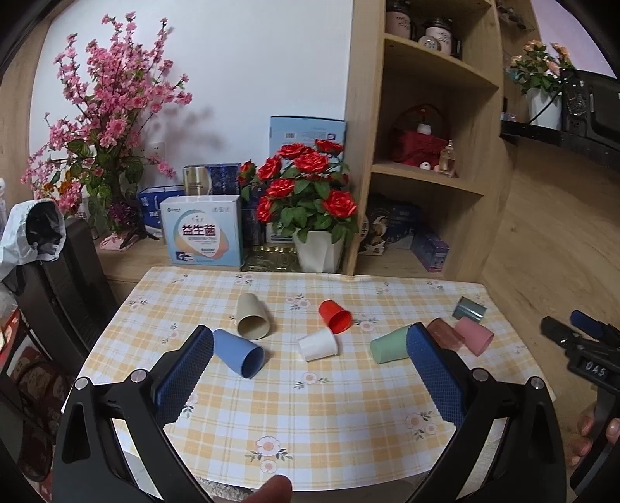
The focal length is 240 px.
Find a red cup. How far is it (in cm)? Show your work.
Location: (336, 318)
Opposite edges: (324, 301), (346, 329)
Apparent size = sqrt((346 - 324)^2 + (329 - 301)^2) = 36 px
True size: about 8.7 cm
Distance = focal length * true size / apparent size = 240 * 8.7 / 36 = 58.0 cm
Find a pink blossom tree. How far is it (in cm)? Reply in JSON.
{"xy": [134, 96], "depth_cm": 50.5}
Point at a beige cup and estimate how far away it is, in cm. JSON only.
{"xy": [252, 320], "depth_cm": 52.3}
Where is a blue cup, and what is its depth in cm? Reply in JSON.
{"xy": [240, 353], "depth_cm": 39.0}
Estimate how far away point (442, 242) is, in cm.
83.5
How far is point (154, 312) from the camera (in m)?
0.53
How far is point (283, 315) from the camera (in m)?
0.58
